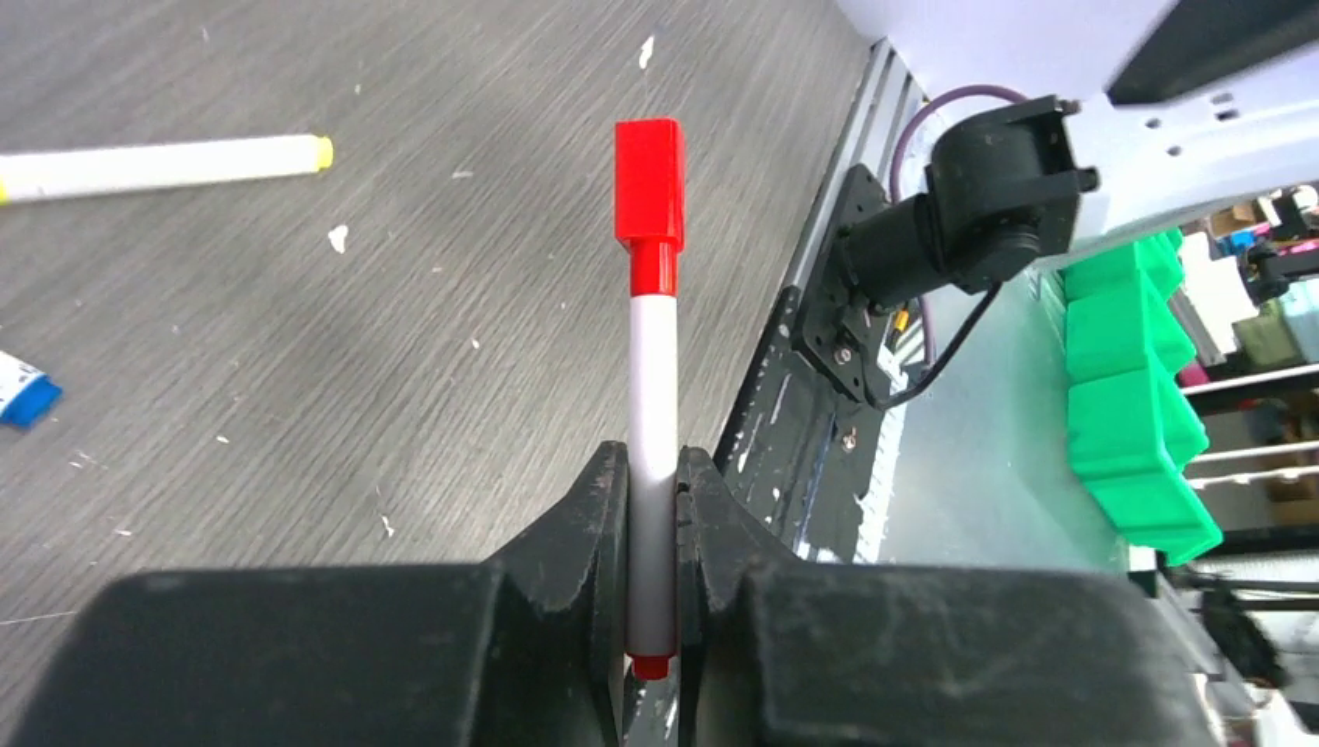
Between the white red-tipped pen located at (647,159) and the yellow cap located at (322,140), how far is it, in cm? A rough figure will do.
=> Around 17 cm, point to point.
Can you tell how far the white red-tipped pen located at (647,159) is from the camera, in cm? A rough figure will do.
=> The depth is 13 cm.
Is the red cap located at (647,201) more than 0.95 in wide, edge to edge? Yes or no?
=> No.
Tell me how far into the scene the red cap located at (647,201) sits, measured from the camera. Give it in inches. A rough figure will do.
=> Close to 5 in.
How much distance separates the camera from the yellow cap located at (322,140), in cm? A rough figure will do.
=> 24 cm from the camera.
